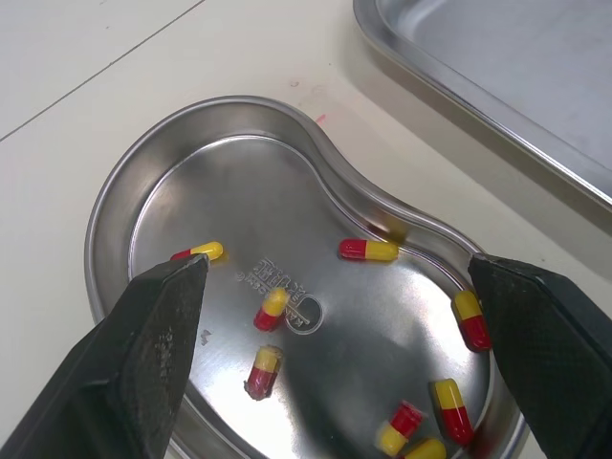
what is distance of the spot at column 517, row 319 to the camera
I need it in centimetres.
~8.0 cm
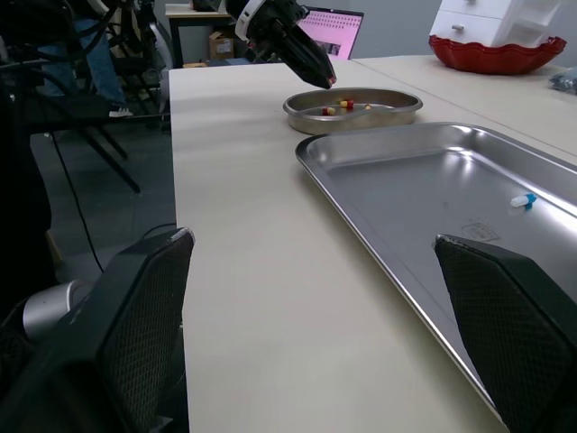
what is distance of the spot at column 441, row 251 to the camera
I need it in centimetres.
~9.9 cm
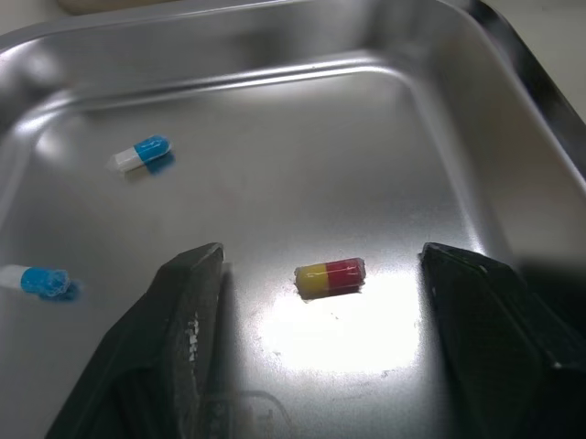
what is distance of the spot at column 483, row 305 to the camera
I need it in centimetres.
~7.3 cm
